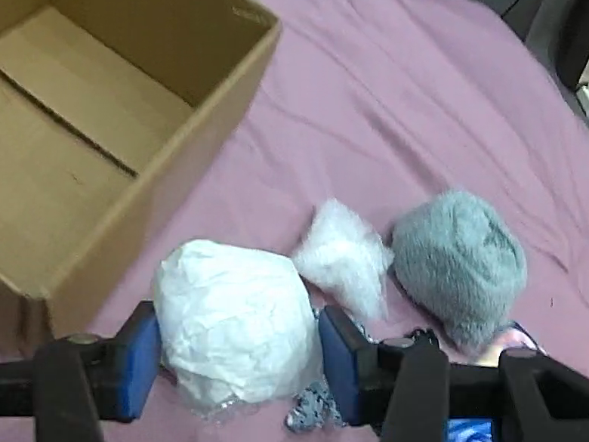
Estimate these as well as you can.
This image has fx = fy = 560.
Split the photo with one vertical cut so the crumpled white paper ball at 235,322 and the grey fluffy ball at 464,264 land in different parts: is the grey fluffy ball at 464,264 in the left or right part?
right
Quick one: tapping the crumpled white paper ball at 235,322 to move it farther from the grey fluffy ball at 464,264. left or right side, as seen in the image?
right
